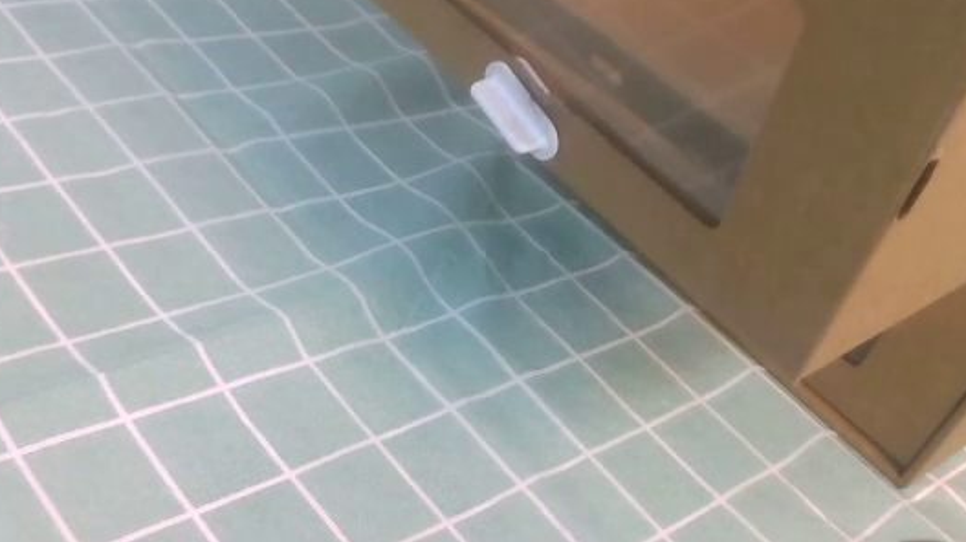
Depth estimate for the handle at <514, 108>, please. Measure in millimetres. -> About 361 mm from the camera.
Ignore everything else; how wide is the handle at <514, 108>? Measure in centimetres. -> That'd be about 1.5 cm.
